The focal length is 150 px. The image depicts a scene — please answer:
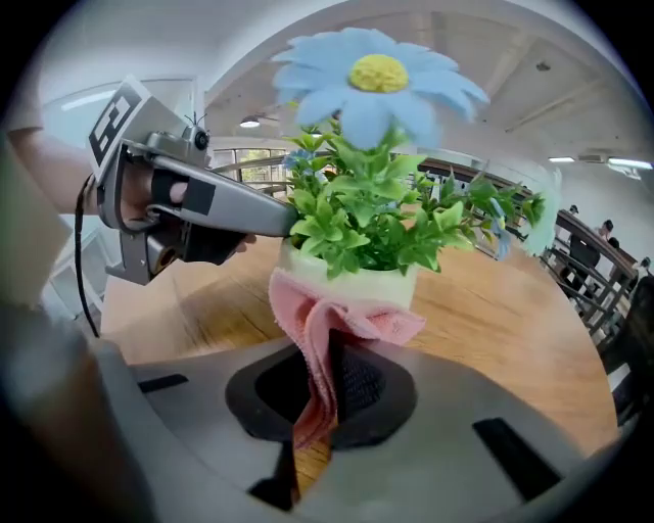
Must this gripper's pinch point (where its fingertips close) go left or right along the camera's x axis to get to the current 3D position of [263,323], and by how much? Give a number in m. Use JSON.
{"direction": "left", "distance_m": 0.057}

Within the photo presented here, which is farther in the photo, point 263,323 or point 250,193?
point 263,323

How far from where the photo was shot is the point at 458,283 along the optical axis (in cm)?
19.2

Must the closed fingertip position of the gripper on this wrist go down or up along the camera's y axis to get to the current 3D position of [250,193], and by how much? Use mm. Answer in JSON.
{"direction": "up", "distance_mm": 95}

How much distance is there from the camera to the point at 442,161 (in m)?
0.595

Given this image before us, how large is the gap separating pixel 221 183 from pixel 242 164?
1795mm

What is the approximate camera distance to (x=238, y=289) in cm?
17.5

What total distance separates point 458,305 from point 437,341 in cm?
7.0

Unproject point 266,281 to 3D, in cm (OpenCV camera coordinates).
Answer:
(-8.0, 3.1, 19.0)

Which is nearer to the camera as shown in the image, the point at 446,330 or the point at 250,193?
the point at 250,193

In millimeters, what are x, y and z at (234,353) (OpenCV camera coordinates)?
(-49, 50, 65)

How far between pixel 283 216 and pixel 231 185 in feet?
0.136

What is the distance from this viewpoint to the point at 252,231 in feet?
0.339

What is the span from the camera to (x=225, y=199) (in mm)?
85

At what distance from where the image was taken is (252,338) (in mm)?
124

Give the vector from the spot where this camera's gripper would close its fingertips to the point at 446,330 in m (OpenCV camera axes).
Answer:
(0.132, 0.024, 0.025)

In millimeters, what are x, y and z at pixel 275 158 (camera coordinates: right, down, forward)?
(-442, -828, 1132)

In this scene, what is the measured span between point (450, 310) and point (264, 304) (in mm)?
218

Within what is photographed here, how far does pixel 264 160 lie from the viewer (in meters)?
1.201

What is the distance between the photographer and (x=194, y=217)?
0.268 feet

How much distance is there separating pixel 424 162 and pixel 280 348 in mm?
932

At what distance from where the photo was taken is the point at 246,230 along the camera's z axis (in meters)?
0.101

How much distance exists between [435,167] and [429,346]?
2.809ft
